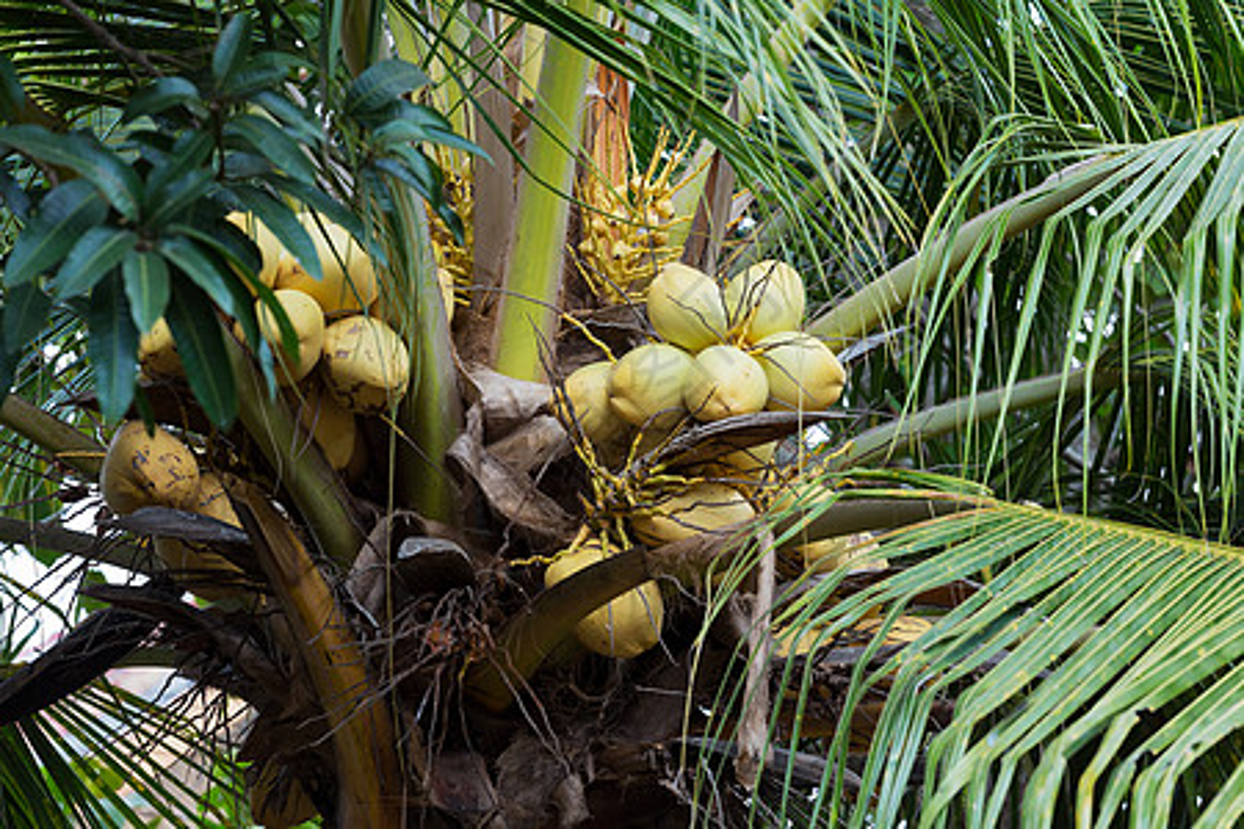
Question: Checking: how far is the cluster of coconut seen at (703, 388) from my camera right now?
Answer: 4.06m.

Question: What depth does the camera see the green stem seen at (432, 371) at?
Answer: 4.18m.

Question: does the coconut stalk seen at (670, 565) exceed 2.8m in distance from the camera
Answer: Yes.

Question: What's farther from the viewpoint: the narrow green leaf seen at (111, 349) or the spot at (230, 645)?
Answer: The spot at (230, 645).

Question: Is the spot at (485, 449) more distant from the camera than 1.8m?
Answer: Yes.

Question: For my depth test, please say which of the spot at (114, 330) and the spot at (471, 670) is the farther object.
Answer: The spot at (471, 670).

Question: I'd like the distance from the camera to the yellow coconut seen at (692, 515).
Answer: 4.12m.

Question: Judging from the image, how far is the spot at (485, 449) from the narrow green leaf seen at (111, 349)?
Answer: 1.56m.

